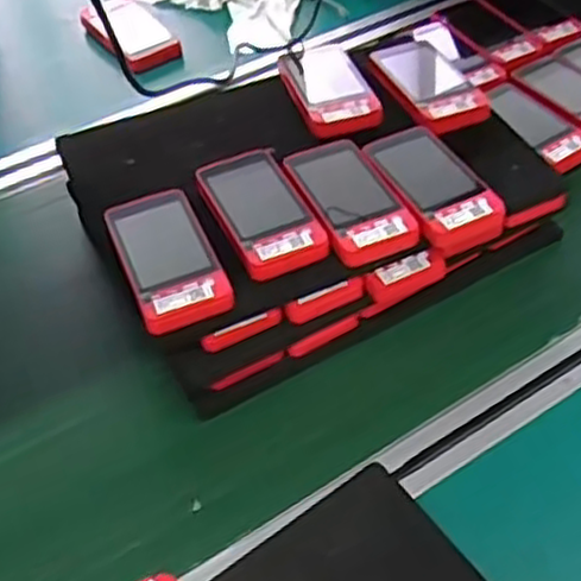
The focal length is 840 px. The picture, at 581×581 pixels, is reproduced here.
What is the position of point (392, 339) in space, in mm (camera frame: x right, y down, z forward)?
(80, 38, 658)

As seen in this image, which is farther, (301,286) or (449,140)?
(449,140)

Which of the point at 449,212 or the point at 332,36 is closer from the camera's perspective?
the point at 449,212

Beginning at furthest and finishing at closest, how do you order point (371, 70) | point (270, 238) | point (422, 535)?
1. point (371, 70)
2. point (270, 238)
3. point (422, 535)

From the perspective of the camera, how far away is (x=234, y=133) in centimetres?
71.7

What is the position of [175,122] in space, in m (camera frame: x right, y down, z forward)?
(-0.097, -0.142, 0.719)

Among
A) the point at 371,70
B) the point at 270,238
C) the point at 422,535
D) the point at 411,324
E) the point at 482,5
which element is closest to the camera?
the point at 422,535

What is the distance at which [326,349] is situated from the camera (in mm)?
637

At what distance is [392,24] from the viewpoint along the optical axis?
35.56 inches

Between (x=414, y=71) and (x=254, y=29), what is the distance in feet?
0.83

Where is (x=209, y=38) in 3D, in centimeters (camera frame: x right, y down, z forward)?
(-8.9, -27.8, 93.6)

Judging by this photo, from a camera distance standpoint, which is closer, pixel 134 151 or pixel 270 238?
pixel 270 238

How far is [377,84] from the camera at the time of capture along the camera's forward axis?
72.4cm

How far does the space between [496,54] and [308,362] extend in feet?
1.33

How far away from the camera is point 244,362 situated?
2.007 ft

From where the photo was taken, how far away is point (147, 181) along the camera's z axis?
69.6cm

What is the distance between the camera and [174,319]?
22.36 inches

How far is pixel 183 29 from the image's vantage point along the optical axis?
94.4 cm

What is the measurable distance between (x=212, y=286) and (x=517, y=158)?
27.5 centimetres

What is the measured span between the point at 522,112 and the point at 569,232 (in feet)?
0.44

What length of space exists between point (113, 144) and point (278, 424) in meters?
0.27

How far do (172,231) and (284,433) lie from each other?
0.17 meters

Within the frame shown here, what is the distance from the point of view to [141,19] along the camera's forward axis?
0.89 meters
